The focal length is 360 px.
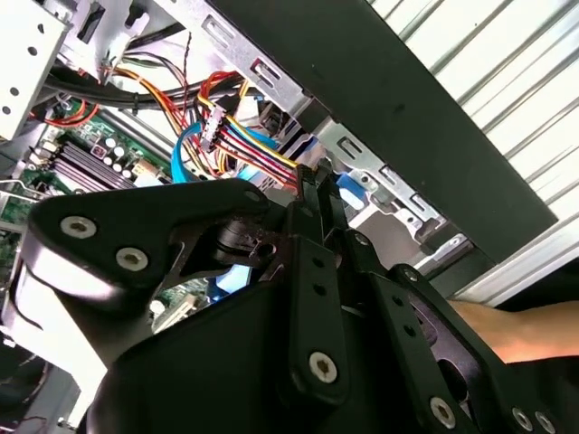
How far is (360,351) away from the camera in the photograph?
0.268 ft

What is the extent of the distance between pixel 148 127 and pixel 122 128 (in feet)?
0.073

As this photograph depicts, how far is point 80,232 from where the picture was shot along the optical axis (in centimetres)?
6.9

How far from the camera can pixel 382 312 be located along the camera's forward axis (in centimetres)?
8.7

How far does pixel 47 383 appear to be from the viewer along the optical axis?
35.1cm

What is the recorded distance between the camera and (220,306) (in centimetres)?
7.6

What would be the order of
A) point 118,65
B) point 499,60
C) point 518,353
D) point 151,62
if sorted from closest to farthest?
point 118,65 < point 151,62 < point 499,60 < point 518,353

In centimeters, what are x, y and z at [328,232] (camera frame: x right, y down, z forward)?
(1.5, 0.6, 13.2)

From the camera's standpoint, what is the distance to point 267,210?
4.51 inches

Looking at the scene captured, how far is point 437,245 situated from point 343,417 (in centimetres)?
13.9

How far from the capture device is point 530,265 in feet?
1.373

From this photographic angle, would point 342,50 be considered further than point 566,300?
No

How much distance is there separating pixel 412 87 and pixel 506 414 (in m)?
0.110

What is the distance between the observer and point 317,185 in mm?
156

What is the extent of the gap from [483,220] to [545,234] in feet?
0.972

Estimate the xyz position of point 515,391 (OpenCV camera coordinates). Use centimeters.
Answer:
(5.5, 4.3, 8.6)

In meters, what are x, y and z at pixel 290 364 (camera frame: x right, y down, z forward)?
(0.000, 0.026, 0.062)

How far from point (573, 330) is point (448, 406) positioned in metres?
0.502

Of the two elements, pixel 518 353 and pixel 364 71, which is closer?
pixel 364 71

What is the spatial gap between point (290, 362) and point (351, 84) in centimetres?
10.8

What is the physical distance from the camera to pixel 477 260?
0.602ft

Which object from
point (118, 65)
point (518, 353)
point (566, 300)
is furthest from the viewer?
point (566, 300)

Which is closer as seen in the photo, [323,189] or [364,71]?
[364,71]
